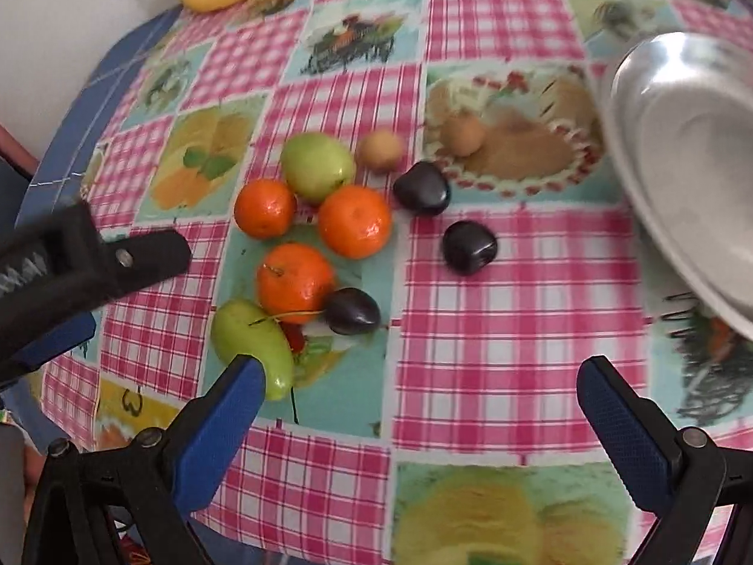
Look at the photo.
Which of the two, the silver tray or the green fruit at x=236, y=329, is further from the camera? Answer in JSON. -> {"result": "silver tray"}
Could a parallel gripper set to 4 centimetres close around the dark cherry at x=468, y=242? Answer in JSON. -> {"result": true}
